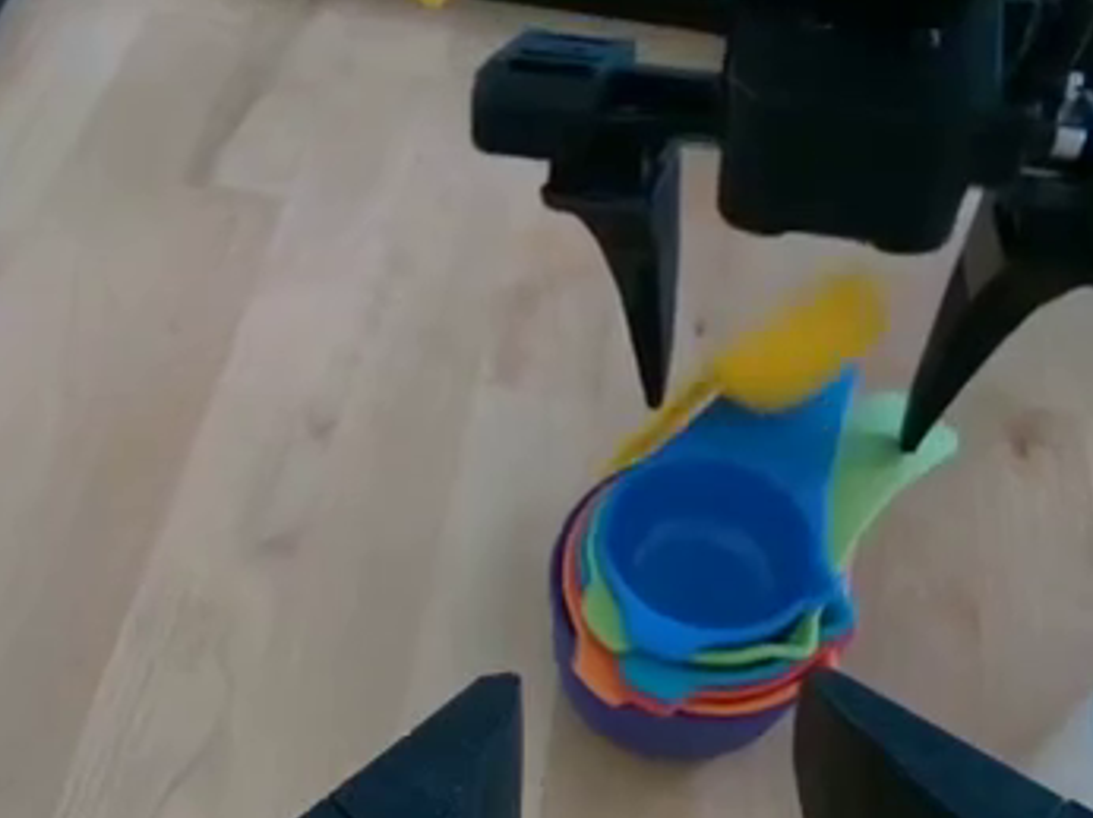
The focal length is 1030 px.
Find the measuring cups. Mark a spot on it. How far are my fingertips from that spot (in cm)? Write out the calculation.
Where the fingertips would meet: at (666, 735), depth ~ 11.0 cm
Measuring cups: at (706, 595), depth ~ 28.0 cm
Ahead = object depth - fingertip depth = 28.0 - 11.0 = 17.0 cm
Right of the fingertips ~ 2.7 cm
Down from the fingertips ~ -0.8 cm
Distance = sqrt(ahead**2 + right**2 + down**2) = sqrt(17.0**2 + 2.7**2 + (-0.8)**2) = 17.2 cm
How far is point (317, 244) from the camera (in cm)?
40.3
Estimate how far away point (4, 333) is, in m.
0.369
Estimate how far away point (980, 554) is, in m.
0.356
